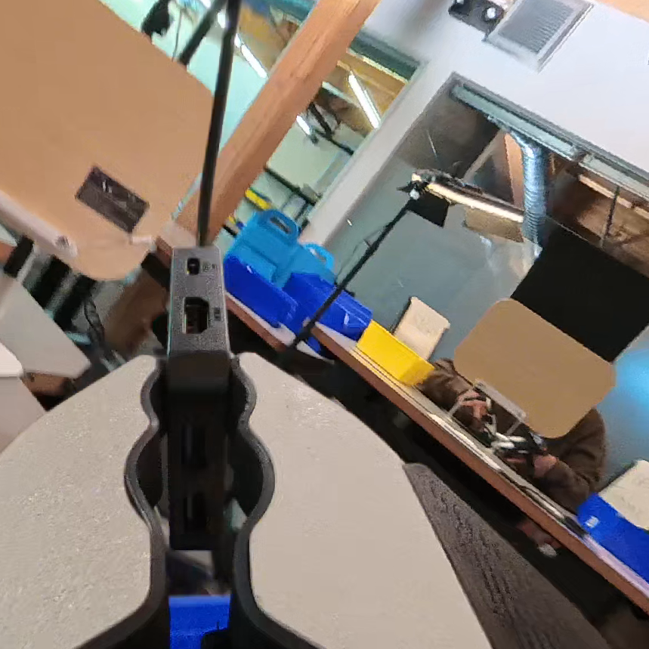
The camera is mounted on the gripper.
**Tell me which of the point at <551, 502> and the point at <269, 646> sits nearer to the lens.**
the point at <269, 646>

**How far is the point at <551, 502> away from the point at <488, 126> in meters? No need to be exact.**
about 3.27m

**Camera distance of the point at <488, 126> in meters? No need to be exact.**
about 4.62m

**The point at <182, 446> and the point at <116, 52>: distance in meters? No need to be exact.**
about 0.62m

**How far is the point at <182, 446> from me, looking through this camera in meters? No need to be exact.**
about 0.12m

